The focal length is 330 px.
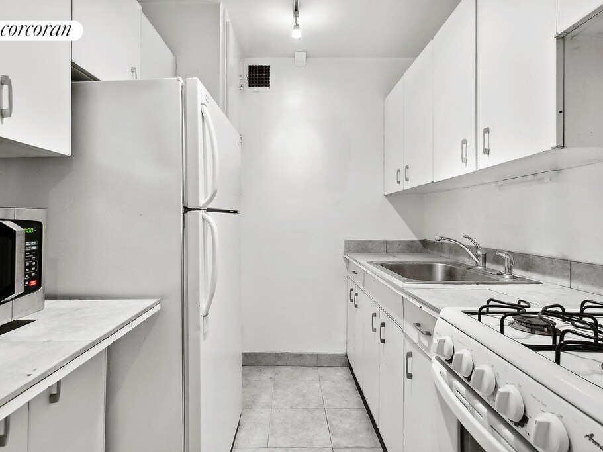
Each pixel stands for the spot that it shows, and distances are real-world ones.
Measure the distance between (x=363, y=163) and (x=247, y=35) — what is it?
1.34 meters

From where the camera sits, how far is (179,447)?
1235 millimetres

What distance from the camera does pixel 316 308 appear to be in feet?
9.34

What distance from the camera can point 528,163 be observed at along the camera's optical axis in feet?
4.05

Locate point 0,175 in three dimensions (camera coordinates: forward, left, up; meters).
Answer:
(1.25, 1.13, 0.19)

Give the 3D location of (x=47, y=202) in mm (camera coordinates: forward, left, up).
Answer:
(1258, 960, 88)

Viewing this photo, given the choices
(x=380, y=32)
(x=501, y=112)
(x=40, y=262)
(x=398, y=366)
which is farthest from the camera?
(x=380, y=32)

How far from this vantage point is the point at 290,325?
2.84 m

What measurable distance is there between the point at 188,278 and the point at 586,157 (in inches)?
58.3

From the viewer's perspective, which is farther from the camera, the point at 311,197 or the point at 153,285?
the point at 311,197

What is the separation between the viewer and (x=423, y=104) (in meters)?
1.93

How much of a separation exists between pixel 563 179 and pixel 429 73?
0.90 metres

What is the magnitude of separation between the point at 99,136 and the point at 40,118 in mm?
221

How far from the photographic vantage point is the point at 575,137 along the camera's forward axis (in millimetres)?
941

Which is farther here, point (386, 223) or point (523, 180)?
point (386, 223)

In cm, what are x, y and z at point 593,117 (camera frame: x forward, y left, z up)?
(93, -84, 31)

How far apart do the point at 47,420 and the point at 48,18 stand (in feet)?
3.97

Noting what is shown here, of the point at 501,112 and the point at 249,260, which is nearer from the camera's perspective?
the point at 501,112

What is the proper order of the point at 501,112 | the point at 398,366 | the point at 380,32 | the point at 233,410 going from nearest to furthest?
1. the point at 501,112
2. the point at 398,366
3. the point at 233,410
4. the point at 380,32

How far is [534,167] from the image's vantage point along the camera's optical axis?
4.33ft

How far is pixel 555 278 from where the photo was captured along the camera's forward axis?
1.38 meters

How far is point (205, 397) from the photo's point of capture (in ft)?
4.23

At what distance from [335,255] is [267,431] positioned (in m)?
1.42
